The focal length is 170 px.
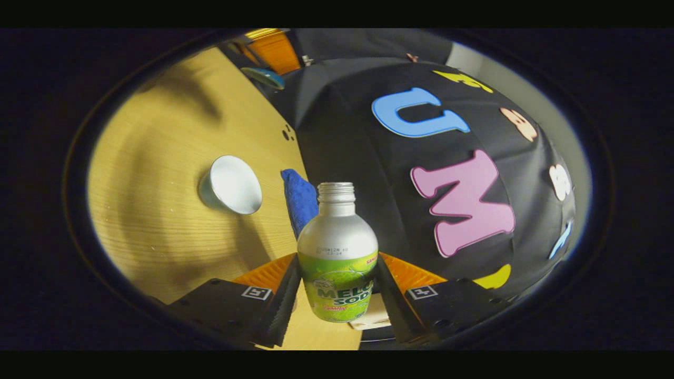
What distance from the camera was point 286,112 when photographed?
1.719 feet

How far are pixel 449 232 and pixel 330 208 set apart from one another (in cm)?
41.4

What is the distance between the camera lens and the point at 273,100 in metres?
0.483

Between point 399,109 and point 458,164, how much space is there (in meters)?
0.270

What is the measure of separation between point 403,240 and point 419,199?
0.135m

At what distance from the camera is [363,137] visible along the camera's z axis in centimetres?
50.2

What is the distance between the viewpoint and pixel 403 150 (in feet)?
1.506

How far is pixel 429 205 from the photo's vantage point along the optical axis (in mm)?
409

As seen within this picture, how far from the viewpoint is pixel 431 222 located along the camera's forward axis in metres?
0.399

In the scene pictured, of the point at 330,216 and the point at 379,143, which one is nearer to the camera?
the point at 330,216

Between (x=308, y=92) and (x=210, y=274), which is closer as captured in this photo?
(x=210, y=274)

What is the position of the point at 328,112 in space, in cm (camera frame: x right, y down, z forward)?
(-3.4, -32.2, 52.7)

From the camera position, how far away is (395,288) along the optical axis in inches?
3.22

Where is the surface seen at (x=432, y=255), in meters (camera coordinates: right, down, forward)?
(0.259, 0.191, 0.379)

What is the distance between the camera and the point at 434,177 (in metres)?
0.415

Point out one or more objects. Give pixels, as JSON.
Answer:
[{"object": "teacup", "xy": [230, 184]}, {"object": "table", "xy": [158, 227]}, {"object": "water bottle", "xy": [337, 252]}]

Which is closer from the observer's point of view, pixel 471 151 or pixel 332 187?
pixel 332 187

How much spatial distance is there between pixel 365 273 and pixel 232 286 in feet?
0.295
